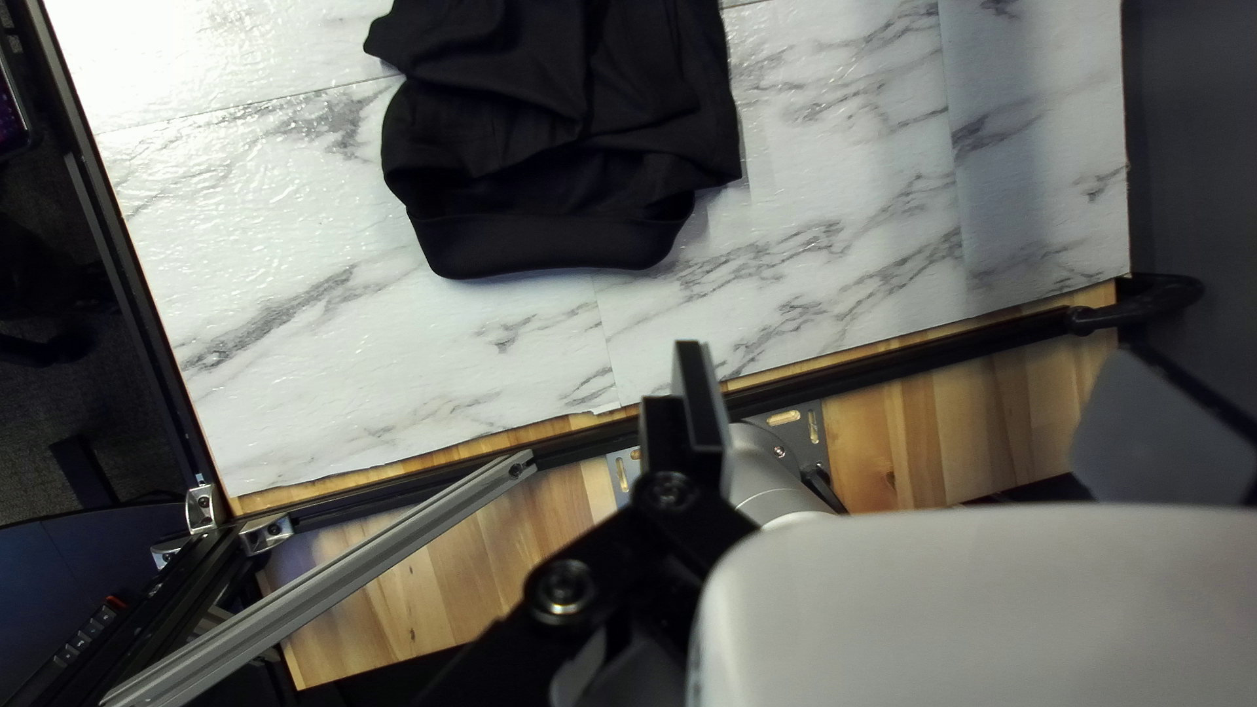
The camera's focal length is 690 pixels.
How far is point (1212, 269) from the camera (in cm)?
56.3
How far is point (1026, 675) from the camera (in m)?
0.060
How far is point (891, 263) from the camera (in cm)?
56.7
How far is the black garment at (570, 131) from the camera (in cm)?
48.9
